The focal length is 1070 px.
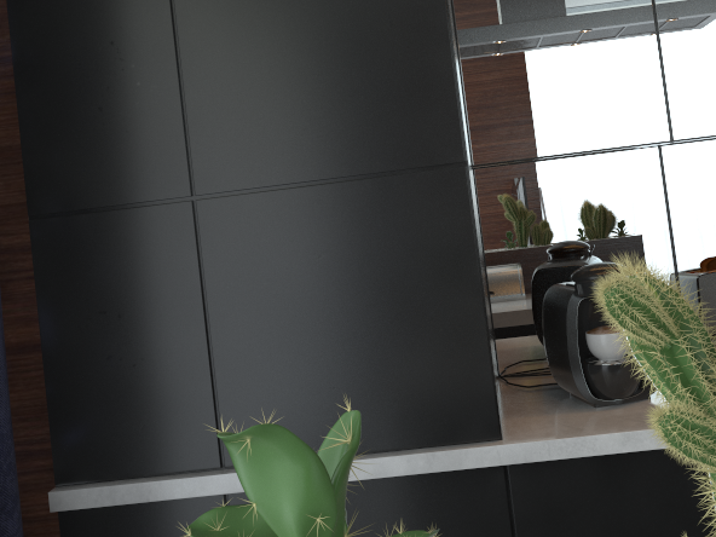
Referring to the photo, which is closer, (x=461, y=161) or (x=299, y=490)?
(x=299, y=490)

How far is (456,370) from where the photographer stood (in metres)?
2.20

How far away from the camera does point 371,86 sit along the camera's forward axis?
2.17 meters

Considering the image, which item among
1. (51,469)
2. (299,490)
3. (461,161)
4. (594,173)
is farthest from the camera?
(594,173)

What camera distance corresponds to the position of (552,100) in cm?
260

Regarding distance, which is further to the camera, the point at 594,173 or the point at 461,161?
the point at 594,173

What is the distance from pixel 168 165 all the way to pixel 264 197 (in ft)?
0.70

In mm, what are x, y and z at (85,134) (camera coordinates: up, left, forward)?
(281, 571, 2252)

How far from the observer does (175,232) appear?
2246 mm

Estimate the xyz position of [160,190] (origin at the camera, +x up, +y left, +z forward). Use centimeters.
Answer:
(16, 41, 224)

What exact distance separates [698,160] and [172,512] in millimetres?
1559

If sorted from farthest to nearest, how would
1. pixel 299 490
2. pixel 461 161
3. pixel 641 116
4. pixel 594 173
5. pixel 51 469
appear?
pixel 594 173 > pixel 641 116 > pixel 51 469 > pixel 461 161 > pixel 299 490

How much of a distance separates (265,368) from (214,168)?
423 millimetres

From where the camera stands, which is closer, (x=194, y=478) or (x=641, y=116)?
(x=194, y=478)

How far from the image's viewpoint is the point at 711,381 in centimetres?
75

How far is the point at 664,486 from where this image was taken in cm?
217

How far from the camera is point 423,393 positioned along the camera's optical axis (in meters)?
2.21

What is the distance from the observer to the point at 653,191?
9.12 feet

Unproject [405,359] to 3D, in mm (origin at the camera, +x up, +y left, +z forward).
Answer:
(-183, -98, 2213)

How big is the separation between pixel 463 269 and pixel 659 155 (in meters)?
0.88

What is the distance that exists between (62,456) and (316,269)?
0.66 m

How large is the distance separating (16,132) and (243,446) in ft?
5.69

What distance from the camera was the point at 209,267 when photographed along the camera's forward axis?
2.25m
